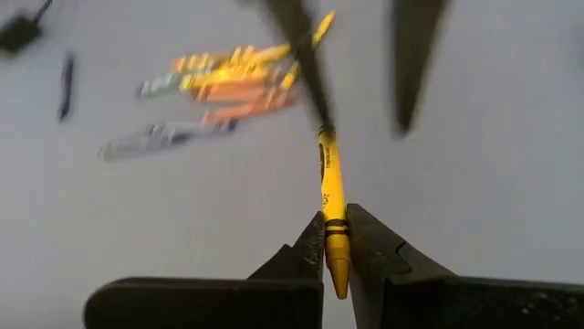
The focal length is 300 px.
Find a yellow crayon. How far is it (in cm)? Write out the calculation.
Location: (330, 193)
Edge pixels: (327, 130), (341, 299)
Span in pixels = √((341 − 327)² + (299 − 130)²) = 170 px
Real span ≈ 6.0 cm
Distance from the camera = focal length × real span ÷ span in pixels = 300 × 6.0 ÷ 170 = 10.6 cm
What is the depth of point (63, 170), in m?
0.293
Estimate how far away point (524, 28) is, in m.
0.244
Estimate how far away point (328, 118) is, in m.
0.112
